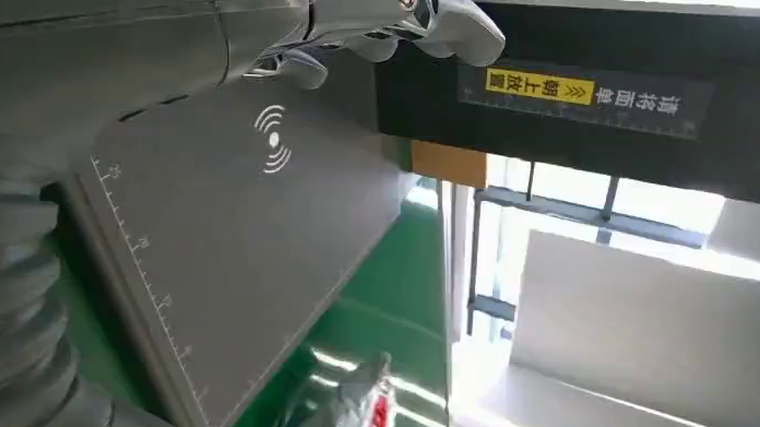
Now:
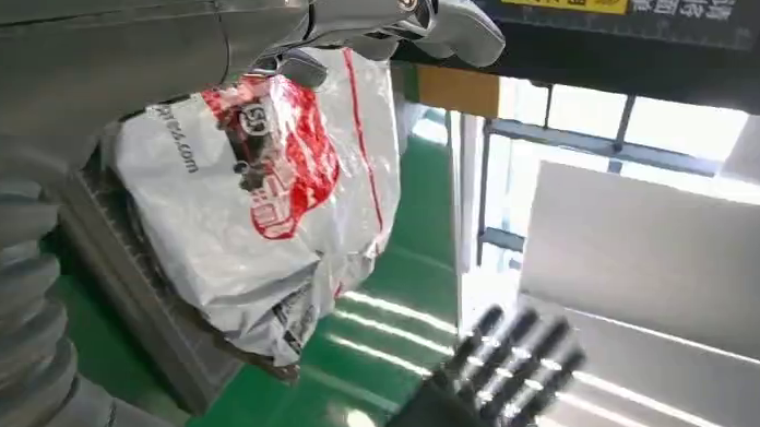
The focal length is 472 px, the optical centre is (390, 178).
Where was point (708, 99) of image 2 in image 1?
[666, 180]
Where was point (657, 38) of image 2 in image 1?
[619, 127]
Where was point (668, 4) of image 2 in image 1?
[626, 99]
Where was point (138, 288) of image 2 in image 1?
[152, 338]
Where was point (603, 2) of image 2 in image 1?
[572, 94]
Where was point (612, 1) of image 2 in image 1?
[579, 94]
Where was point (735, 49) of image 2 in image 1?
[685, 138]
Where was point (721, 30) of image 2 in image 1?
[671, 121]
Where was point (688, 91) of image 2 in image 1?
[649, 172]
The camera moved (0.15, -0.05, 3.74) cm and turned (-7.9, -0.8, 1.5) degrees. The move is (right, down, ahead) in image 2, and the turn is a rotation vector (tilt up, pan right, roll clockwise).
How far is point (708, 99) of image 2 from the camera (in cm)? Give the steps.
Same point in image 1: (666, 180)
Lens distortion: small
Without the rotation = (666, 180) rotated by (7.9, 0.8, -1.5) degrees = (677, 107)
Shift in x = 677 - 708 = -31 px
Pixels from centre = 677 - 390 = 287 px
Depth = (focal length * move right - pixels from centre * move ahead) / shift = (472 * 0.15 - 287 * 3.74) / (-31) = (70.8 - 1073.38) / (-31) = -1002.58 / (-31) = 32.3 cm
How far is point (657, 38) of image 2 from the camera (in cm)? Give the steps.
Same point in image 1: (619, 127)
Lens distortion: small
Without the rotation = (619, 127) rotated by (7.9, 0.8, -1.5) degrees = (631, 53)
Shift in x = 631 - 657 = -26 px
Pixels from centre = 631 - 390 = 241 px
Depth = (focal length * move right - pixels from centre * move ahead) / shift = (472 * 0.15 - 241 * 3.74) / (-26) = (70.8 - 901.34) / (-26) = -830.54 / (-26) = 31.9 cm
